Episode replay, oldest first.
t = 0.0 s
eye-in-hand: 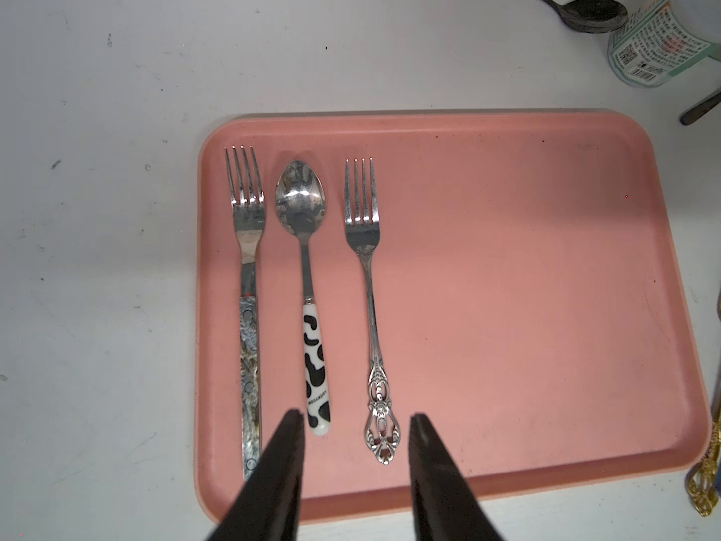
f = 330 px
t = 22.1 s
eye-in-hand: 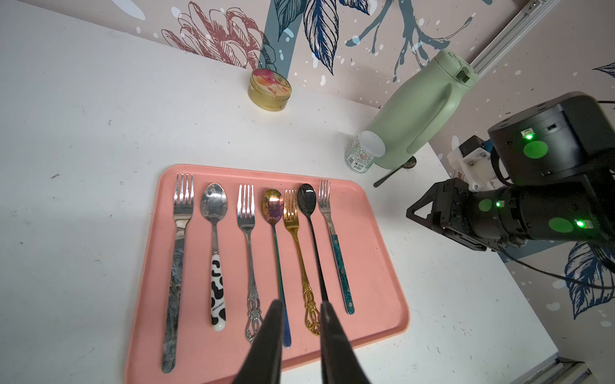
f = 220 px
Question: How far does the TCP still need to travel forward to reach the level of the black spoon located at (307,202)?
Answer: roughly 27.0 cm

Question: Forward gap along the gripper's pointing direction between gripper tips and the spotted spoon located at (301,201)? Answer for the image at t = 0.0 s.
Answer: roughly 17.0 cm

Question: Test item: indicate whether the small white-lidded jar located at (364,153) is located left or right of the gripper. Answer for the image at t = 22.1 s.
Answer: right

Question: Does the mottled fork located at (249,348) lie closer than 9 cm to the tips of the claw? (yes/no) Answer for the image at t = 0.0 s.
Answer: no

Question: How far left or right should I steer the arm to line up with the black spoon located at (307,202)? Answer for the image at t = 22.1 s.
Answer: right by 0.8 cm

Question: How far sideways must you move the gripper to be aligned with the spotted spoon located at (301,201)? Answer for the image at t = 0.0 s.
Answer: left by 4.3 cm

